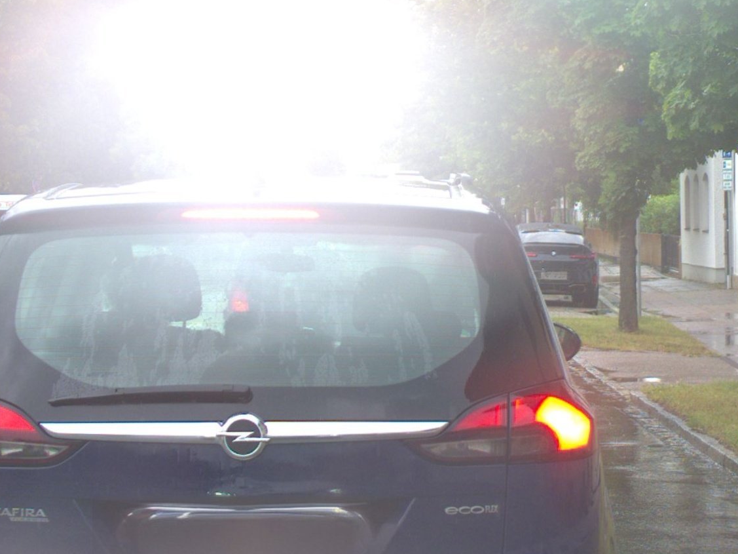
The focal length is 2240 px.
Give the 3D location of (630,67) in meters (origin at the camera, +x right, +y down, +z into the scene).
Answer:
(3.84, -3.06, 32.81)

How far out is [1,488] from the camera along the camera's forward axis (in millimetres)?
5148

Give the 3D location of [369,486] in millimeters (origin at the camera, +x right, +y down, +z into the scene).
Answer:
(1, 466, 5030)

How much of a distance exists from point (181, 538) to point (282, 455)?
0.99 ft

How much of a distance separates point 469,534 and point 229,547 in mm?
537

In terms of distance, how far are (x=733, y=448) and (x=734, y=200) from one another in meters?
40.8

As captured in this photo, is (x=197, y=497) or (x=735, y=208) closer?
(x=197, y=497)

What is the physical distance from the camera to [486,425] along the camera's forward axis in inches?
198

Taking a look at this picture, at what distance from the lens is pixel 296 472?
5.02m

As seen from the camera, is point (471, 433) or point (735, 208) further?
point (735, 208)

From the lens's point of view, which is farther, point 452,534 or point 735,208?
point 735,208

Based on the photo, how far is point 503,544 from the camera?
16.6 ft

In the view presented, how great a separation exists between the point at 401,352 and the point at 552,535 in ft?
1.75

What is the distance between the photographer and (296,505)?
198 inches

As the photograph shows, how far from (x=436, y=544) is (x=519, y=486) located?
23cm

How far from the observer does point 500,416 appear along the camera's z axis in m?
4.99

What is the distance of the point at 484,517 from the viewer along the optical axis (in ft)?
16.5

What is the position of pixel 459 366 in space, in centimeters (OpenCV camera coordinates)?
(21, 21, 517)

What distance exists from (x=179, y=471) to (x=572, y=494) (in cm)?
89

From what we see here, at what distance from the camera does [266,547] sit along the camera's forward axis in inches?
200

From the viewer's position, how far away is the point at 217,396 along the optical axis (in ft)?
16.6
